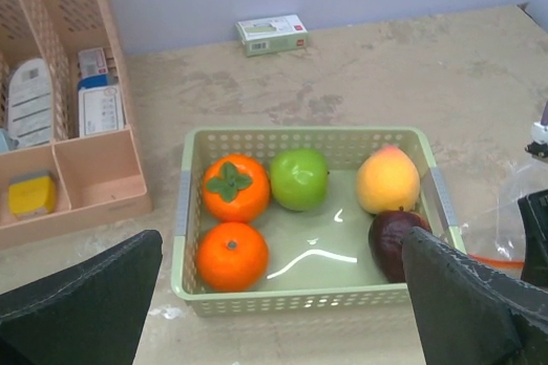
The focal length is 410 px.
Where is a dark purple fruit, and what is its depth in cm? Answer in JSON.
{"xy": [393, 224], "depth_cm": 44.7}
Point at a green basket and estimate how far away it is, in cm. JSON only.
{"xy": [322, 269], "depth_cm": 47.9}
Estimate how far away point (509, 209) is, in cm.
56.1
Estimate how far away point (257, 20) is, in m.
0.70
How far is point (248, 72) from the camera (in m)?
0.67
